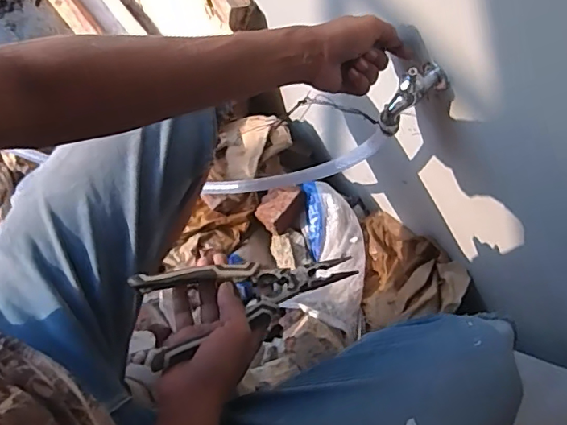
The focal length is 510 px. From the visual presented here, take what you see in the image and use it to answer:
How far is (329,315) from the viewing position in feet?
2.80

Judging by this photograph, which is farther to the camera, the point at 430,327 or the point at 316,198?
the point at 316,198

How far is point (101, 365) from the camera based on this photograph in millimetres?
489

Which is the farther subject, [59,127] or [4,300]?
[4,300]

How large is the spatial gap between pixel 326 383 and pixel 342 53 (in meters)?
0.31

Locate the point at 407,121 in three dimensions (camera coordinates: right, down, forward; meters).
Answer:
(0.162, -0.119, 0.657)

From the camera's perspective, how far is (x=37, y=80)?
37.0cm

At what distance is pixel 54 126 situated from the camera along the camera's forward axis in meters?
0.39

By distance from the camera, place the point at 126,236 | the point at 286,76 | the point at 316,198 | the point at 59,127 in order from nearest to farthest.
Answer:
the point at 59,127
the point at 286,76
the point at 126,236
the point at 316,198

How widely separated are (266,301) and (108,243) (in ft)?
0.57

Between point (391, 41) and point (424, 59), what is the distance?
0.04 metres

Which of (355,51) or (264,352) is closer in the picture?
(355,51)

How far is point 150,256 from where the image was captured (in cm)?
55.6

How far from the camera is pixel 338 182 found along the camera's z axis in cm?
106.3

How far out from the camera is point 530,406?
62.1 cm

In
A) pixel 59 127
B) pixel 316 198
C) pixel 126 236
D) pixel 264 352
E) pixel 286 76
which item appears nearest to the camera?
pixel 59 127

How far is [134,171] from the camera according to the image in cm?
54.4

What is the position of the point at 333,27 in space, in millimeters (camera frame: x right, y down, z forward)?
(49, -179, 491)

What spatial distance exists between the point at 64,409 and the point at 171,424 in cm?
8.8

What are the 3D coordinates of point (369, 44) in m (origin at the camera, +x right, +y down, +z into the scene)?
(0.086, -0.168, 0.505)

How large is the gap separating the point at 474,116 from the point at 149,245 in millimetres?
376

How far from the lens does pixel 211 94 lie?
0.45 m

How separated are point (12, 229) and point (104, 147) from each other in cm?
12.1
